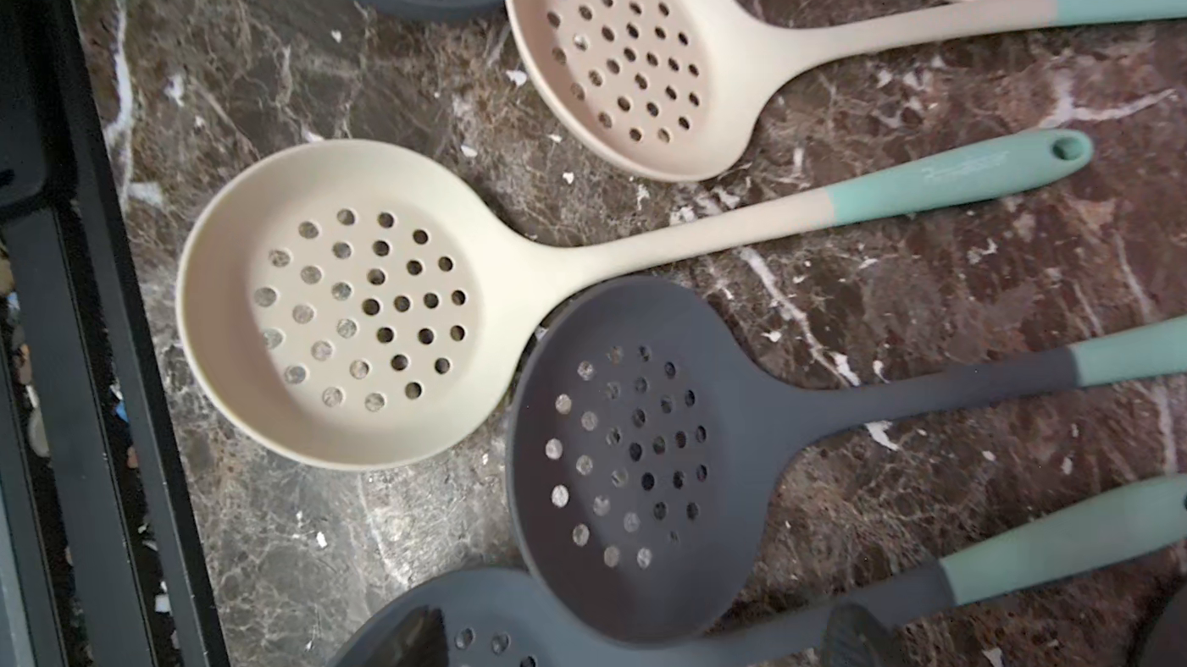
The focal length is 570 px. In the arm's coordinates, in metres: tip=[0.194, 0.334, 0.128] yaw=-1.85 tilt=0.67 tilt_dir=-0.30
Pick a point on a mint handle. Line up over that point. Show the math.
Mint handle: at (1137, 519)
Going straight down, the gripper lands at: (628, 539)
Error right in the image ≈ 0.177 m
Error up in the image ≈ 0.005 m
Image right, in the arm's axes = (cos(yaw), sin(yaw)) = (cos(-1.85), sin(-1.85)) = (-0.276, -0.961)
Image up, in the arm's axes = (-sin(yaw), cos(yaw)) = (0.961, -0.276)
Move = error right × image right + error up × image up = 0.177 × (-0.276, -0.961) + 0.005 × (0.961, -0.276) = (-0.044, -0.171) m
New position = tip + move = (0.194, 0.334) + (-0.044, -0.171) = (0.150, 0.163) m
Length of the move = √((-0.044)² + (-0.171)²) = 0.177 m
Lined up to begin with (within 0.02 m)? 0.177 ≥ 0.02, so no
